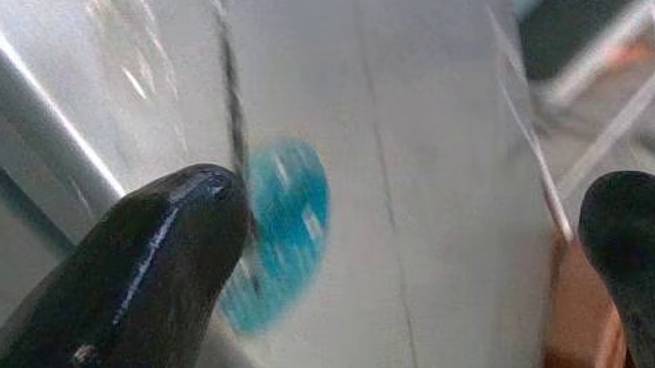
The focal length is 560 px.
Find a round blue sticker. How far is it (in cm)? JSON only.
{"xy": [279, 228], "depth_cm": 22.3}
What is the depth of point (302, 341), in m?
0.24
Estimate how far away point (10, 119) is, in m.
0.14
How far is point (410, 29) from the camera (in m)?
0.32
